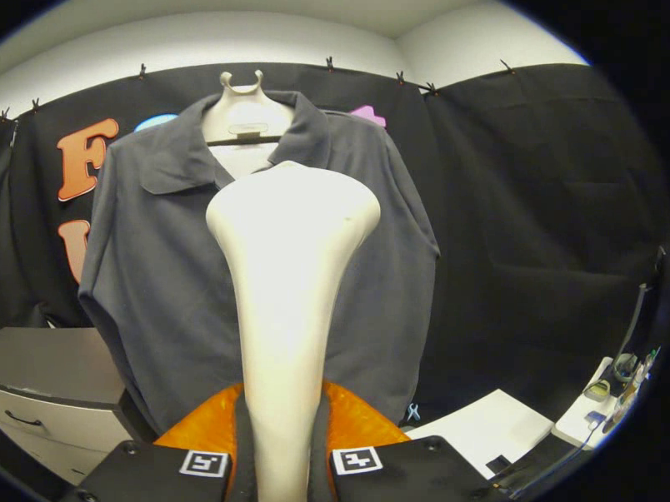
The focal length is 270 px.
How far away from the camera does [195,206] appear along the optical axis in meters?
0.268

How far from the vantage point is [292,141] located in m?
0.300

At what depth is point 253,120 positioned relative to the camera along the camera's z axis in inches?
11.97

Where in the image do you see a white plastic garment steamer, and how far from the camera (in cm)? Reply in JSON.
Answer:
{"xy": [287, 289], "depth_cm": 11.2}

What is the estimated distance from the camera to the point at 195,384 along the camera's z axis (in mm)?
261

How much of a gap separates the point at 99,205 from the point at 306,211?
0.265 metres

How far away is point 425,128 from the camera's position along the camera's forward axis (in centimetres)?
115.9

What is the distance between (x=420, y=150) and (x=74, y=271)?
158.4 centimetres

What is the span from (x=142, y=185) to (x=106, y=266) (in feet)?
0.375

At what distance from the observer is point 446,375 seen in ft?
3.927

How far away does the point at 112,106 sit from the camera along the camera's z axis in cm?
64.0

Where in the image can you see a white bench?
(491, 431)

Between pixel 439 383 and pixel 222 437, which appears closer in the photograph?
pixel 222 437

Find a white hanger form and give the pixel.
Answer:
(245, 115)

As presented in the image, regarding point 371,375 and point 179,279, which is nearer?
point 179,279

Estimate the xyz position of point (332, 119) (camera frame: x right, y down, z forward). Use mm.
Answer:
(6, -208, 337)

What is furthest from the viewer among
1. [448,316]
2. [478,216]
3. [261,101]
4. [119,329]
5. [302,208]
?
[448,316]

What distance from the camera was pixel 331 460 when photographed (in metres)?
0.058

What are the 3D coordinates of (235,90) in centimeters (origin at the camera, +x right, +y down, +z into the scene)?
(-12.4, -26.5, 30.2)

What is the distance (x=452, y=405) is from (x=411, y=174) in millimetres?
1359

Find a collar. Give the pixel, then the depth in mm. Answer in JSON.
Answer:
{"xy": [179, 168], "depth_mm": 255}
